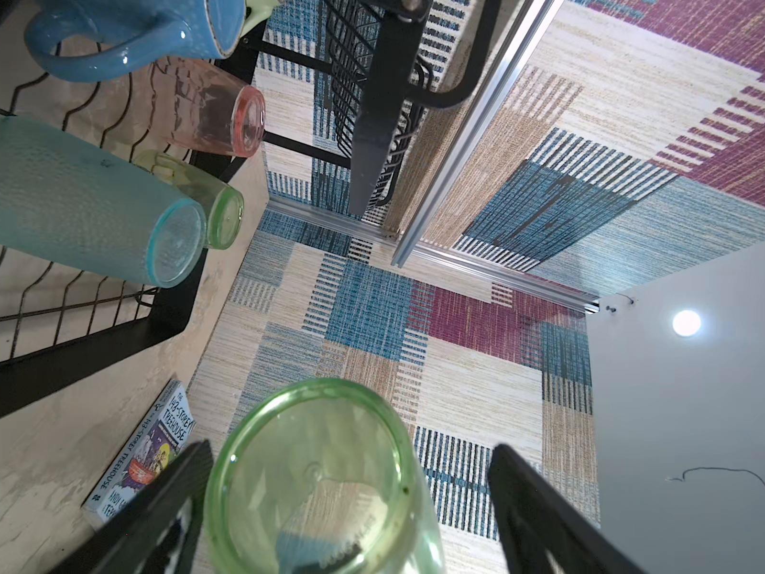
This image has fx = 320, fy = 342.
Depth-wise, along the approach, the blue mug lies in front of the fingers by 0.157 meters.
Depth-wise, along the approach, the cup at column 41, row 192 lies in front of the fingers by 0.117 meters.
Measured in the wrist cam image, the blue mug's vertical distance from the end effector's aim line is 0.124 meters up.
